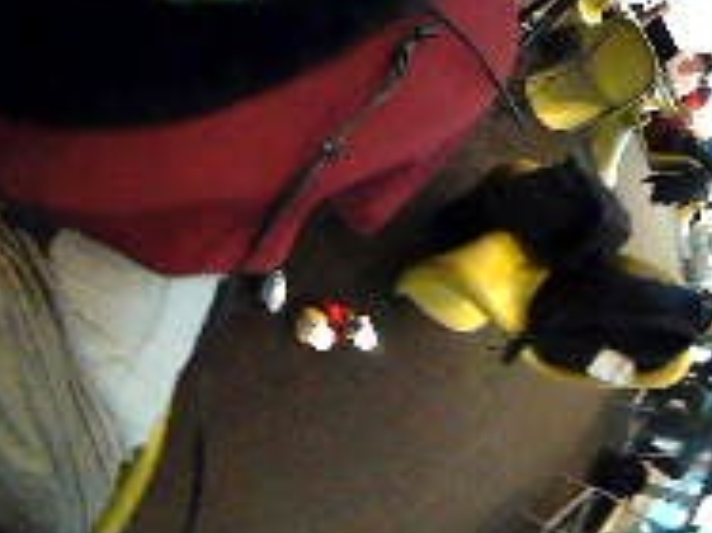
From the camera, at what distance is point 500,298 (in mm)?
657

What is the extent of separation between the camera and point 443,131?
23.5cm

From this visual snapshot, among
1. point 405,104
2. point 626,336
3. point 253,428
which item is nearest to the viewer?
point 405,104

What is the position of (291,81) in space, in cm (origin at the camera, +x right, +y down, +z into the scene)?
(-5.3, -13.8, 19.1)

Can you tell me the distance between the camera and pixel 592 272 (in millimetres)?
617

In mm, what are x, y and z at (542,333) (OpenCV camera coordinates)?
(470, 181, 634)

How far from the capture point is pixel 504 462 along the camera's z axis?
1236 millimetres

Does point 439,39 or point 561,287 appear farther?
point 561,287

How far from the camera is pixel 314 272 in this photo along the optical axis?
101.2cm

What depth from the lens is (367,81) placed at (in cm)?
21.1

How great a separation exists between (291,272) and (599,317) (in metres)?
0.928

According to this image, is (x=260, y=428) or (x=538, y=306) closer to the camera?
(x=538, y=306)

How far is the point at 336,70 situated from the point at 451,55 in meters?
0.135

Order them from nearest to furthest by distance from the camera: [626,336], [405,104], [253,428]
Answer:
[405,104], [626,336], [253,428]

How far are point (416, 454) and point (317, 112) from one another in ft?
4.307

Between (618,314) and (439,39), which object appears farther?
(618,314)

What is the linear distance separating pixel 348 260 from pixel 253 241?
2.711 feet

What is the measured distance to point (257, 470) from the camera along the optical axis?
3.002 ft

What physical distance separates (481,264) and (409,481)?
3.421 feet

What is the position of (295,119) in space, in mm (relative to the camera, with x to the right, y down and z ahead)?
(-47, -106, 193)

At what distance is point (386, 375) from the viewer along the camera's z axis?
41.93 inches

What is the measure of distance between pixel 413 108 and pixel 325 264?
32.55 inches

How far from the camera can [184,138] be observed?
16.9cm
